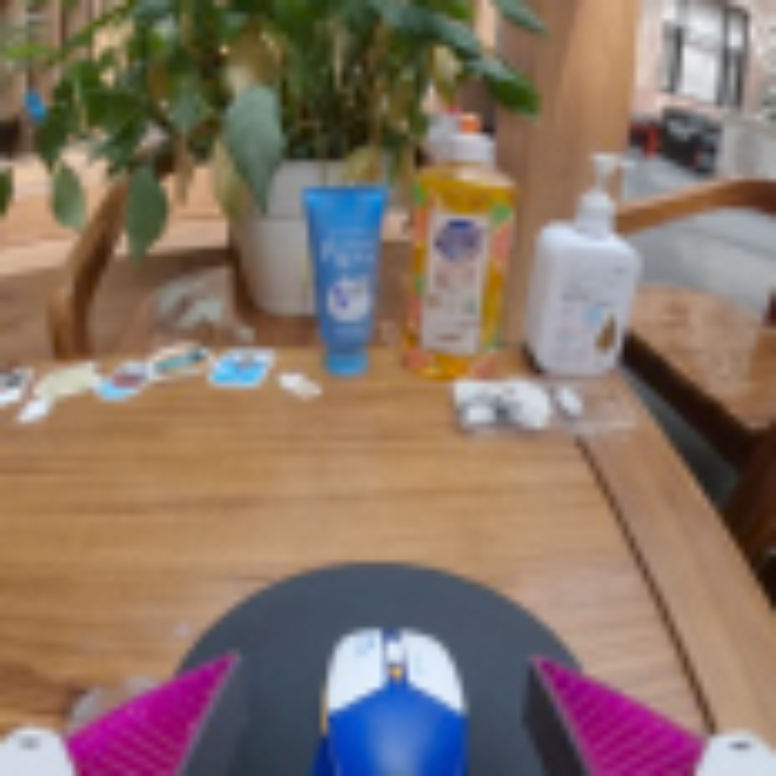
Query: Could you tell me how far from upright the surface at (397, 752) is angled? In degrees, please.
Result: 74
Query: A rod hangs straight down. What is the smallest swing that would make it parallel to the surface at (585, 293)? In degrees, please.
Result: 2
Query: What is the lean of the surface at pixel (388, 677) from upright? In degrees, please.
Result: 66
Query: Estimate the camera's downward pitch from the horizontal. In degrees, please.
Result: 32
